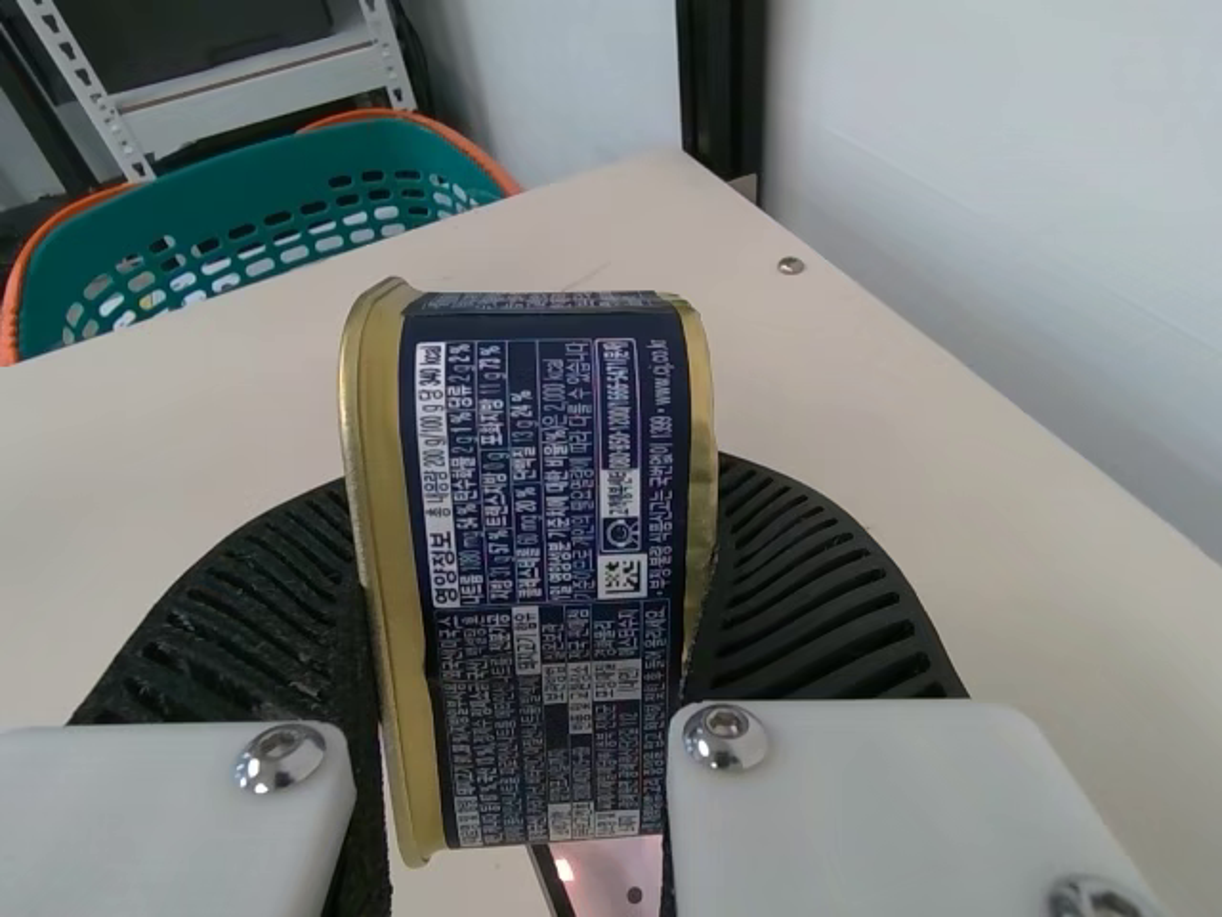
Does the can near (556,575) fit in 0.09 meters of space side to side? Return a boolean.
True
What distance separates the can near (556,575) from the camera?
I'd say 9.5 centimeters.
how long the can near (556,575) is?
Maybe 7.7 centimeters.
